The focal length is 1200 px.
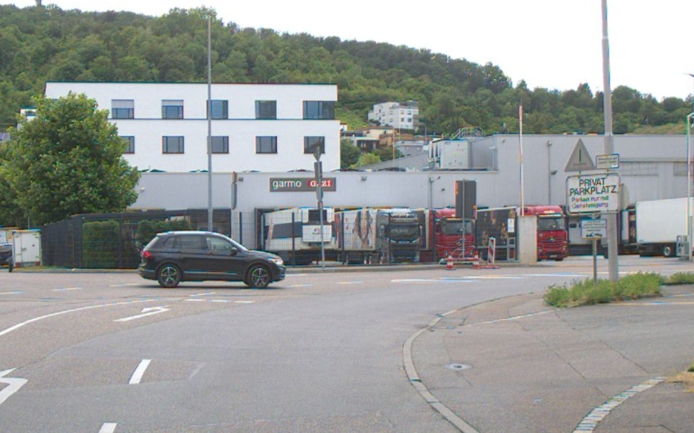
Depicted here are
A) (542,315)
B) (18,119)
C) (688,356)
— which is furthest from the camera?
(18,119)

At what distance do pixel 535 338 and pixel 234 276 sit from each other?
17.4 m

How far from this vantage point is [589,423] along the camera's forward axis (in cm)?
1031

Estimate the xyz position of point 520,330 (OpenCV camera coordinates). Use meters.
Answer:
(3.06, 1.94, 21.76)

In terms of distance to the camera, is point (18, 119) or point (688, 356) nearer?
point (688, 356)

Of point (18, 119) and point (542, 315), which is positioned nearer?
point (542, 315)

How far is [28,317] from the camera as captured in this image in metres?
23.7

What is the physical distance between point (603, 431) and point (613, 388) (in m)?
3.09

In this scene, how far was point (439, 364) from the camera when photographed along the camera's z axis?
15.9 m

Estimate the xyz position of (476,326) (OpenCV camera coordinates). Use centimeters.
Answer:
(245, 199, 2320)

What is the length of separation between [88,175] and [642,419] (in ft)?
174

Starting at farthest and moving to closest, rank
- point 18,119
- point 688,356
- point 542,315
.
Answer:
point 18,119
point 542,315
point 688,356

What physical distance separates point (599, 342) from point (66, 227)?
37465 millimetres

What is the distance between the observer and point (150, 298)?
31.3m

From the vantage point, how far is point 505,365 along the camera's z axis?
15.4m

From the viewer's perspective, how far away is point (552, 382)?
13.6 m

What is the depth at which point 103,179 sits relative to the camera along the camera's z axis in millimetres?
61231

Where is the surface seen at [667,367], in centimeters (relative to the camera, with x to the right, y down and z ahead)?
(383, 174, 1484)

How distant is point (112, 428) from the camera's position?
9935 mm

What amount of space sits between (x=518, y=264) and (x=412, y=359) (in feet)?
131

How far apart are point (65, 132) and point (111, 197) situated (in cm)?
408

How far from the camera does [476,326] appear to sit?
75.9ft
